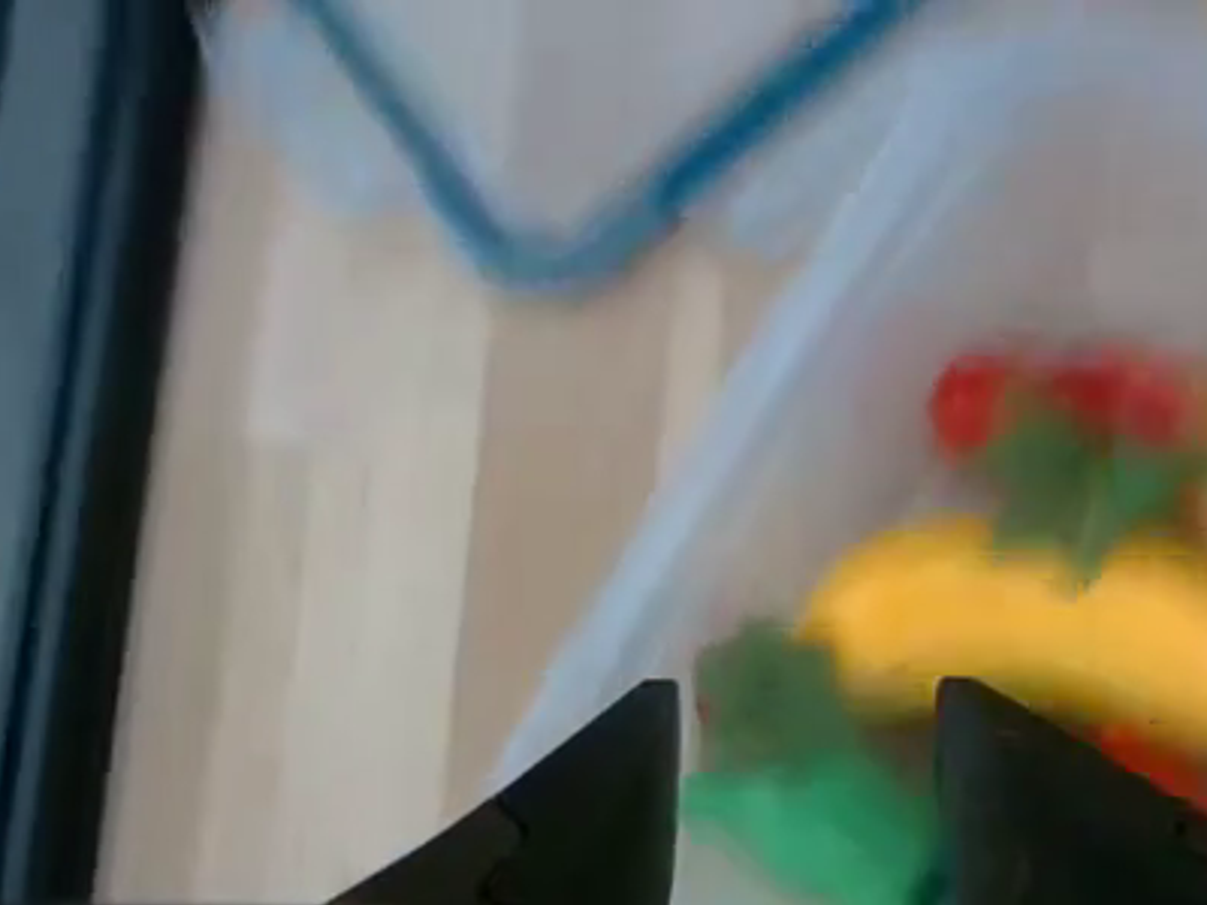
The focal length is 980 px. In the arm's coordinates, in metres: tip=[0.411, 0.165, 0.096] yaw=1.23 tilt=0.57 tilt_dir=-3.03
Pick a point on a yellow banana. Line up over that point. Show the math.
Yellow banana: at (1154, 650)
Spot straight below the gripper: (884, 719)
Offset right in the picture: about 0.044 m
Offset up in the picture: about 0.010 m
Picture right, in the arm's axes = (cos(yaw), sin(yaw)) = (cos(1.23), sin(1.23)) = (0.334, 0.942)
Picture up, in the arm's axes = (-sin(yaw), cos(yaw)) = (-0.942, 0.334)
Move = offset right * picture right + offset up * picture up = 0.044 * (0.334, 0.942) + 0.010 * (-0.942, 0.334) = (0.005, 0.045) m
Goal = tip + move = (0.411, 0.165) + (0.005, 0.045) = (0.416, 0.210) m
Length of the move = sqrt(0.005^2 + 0.045^2) = 0.045 m
Already lined up (within 0.02 m)? 0.045 >= 0.02, so no
